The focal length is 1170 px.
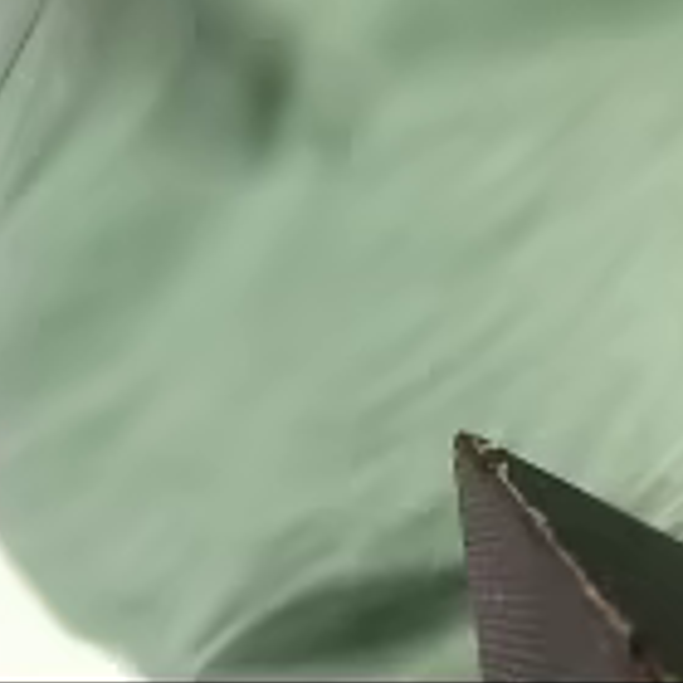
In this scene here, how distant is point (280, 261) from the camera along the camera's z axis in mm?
254

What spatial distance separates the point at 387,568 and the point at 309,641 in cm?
3.5

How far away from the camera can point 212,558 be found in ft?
1.042

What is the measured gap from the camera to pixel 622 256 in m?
0.309

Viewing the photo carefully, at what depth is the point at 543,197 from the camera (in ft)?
0.920

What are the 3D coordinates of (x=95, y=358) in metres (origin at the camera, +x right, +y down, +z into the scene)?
(-0.053, 0.004, 0.249)

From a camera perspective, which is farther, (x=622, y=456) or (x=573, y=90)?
(x=622, y=456)

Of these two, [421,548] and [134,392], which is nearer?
[134,392]

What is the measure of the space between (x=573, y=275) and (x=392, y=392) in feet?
0.180

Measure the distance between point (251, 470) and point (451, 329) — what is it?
6.2 cm

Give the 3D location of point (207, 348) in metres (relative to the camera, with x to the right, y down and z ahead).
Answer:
(-0.030, 0.002, 0.263)

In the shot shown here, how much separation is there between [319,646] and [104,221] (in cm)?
19.4

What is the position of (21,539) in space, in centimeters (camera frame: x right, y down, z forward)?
(-7.6, 4.8, 27.8)

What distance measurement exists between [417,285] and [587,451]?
11.4 cm

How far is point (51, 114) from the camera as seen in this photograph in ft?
0.670

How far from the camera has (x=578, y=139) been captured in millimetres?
272

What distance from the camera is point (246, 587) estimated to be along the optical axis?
334 mm

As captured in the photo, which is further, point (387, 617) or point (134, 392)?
point (387, 617)

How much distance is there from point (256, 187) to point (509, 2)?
0.063 meters

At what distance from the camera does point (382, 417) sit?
309mm

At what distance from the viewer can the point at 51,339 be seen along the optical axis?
0.786 ft
